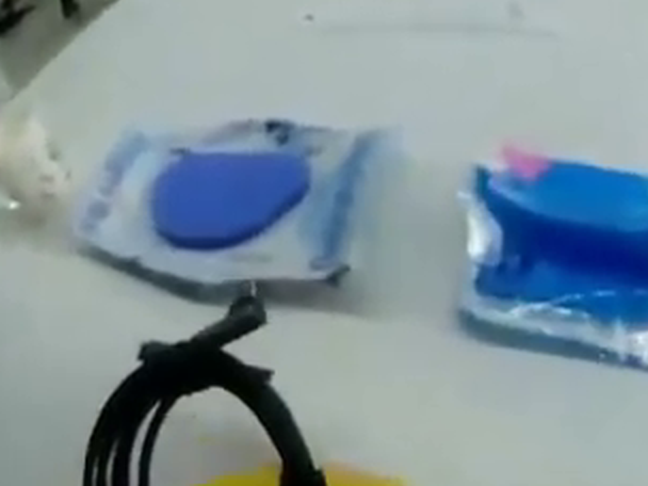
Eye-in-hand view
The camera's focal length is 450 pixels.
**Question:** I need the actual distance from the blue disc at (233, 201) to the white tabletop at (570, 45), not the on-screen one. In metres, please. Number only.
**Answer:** 0.281

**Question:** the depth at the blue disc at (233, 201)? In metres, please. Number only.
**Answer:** 0.259

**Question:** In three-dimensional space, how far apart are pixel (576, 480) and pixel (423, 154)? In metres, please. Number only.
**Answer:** 0.190

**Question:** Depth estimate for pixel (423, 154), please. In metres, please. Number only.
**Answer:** 0.257

